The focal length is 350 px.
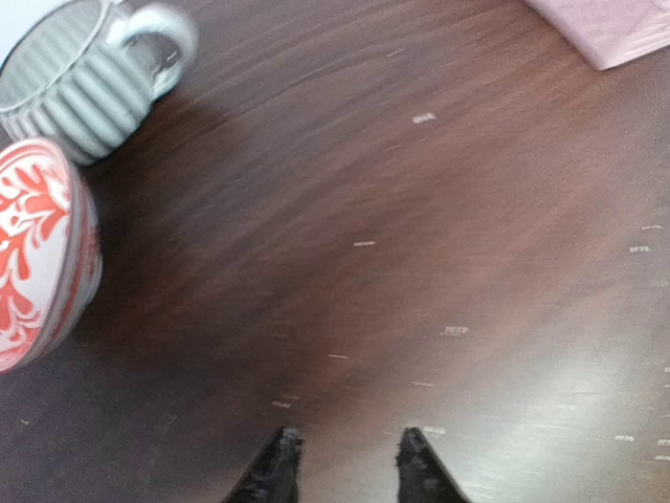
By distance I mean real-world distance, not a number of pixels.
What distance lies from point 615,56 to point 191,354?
361 mm

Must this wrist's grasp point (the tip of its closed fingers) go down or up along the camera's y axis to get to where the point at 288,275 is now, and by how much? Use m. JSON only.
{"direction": "up", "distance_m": 0.047}

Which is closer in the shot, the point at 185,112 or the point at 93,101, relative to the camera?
the point at 93,101

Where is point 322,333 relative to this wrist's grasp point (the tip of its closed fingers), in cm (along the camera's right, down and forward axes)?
(-1.0, -2.1, 6.2)

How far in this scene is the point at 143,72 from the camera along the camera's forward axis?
0.148 metres

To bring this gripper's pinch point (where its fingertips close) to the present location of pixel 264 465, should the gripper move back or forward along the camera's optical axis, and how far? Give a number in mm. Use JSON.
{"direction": "back", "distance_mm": 21}

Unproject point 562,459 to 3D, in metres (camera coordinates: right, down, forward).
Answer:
(0.112, 0.100, 0.136)

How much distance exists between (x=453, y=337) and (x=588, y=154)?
0.469 ft

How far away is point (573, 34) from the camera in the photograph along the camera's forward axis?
7.75 inches

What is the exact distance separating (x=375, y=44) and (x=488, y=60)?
0.074 metres

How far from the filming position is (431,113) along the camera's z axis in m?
0.180

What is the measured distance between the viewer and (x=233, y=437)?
145 millimetres

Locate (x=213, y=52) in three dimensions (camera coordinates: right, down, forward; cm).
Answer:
(-8.8, -14.0, 19.6)

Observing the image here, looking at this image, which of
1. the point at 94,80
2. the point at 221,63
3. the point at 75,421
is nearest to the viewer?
the point at 94,80

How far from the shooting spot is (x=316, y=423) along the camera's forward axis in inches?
5.77

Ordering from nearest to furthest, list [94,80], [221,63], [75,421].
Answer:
1. [94,80]
2. [75,421]
3. [221,63]

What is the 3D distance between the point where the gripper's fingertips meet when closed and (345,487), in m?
0.068

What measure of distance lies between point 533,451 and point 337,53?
247mm

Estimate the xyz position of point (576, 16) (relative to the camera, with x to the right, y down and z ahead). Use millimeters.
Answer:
(195, -206, 201)

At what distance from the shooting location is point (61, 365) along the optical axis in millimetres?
153

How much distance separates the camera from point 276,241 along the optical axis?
0.166m

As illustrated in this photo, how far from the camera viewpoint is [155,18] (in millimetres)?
123

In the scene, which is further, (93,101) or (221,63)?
(221,63)

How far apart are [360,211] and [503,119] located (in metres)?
0.103

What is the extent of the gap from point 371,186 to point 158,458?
17.6cm

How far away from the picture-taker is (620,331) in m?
0.150

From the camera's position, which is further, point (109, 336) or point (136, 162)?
point (136, 162)
